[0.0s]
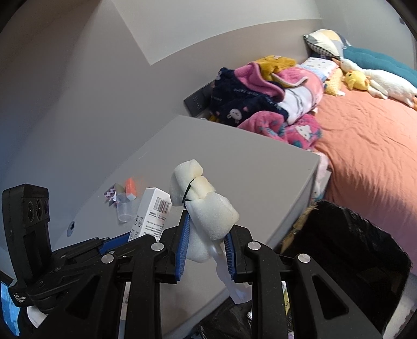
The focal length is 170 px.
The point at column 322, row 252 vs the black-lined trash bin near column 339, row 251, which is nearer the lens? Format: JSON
{"estimate": "black-lined trash bin near column 339, row 251"}
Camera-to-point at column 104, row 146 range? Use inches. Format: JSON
{"estimate_in": 18.0}
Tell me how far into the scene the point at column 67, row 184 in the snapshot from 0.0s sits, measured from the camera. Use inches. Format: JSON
{"estimate_in": 15.8}
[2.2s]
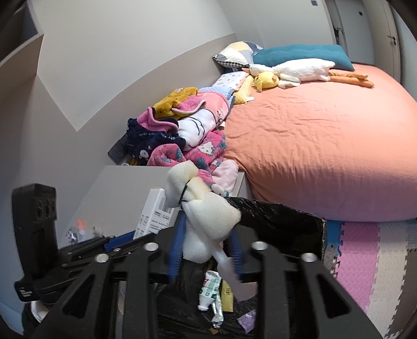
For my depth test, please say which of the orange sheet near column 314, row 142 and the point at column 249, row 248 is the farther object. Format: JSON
{"estimate": "orange sheet near column 314, row 142"}
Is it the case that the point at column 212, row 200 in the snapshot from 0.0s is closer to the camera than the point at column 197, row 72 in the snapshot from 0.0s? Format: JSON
{"estimate": true}
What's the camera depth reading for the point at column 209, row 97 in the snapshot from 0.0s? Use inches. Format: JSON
{"estimate_in": 24.8}
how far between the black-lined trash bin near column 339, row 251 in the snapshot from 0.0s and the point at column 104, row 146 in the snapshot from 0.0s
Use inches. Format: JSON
{"estimate_in": 29.4}
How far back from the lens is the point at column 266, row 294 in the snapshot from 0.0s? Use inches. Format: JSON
{"estimate_in": 1.8}
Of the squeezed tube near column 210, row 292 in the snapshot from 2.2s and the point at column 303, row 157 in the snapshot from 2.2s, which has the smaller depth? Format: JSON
{"estimate": "squeezed tube near column 210, row 292 in the snapshot from 2.2s"}
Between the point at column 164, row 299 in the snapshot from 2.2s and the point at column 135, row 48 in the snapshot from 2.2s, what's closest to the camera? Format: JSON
{"estimate": "point at column 164, row 299 in the snapshot from 2.2s"}
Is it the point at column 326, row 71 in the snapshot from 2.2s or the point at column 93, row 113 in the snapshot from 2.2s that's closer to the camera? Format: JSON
{"estimate": "point at column 93, row 113 in the snapshot from 2.2s"}
